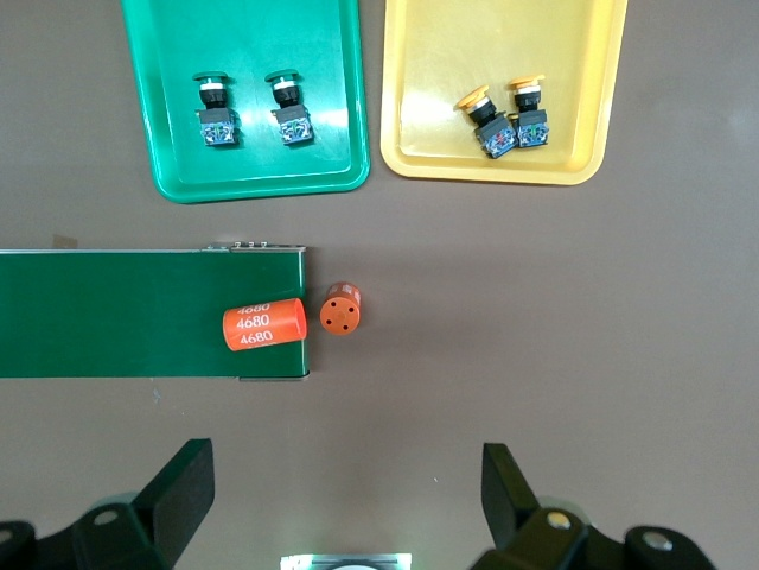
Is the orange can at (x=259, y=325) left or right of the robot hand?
left
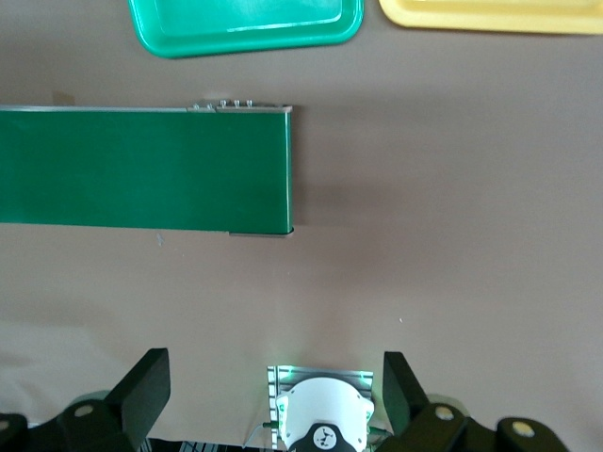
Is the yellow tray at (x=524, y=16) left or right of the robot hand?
right
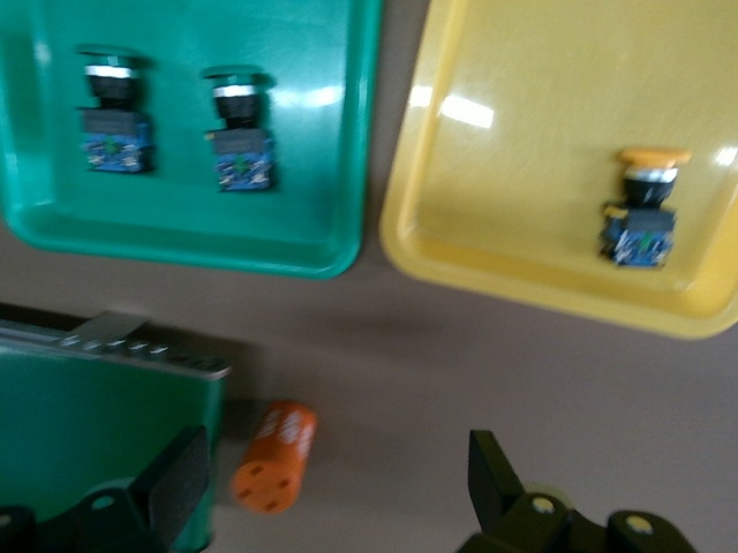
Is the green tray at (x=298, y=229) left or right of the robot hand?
left
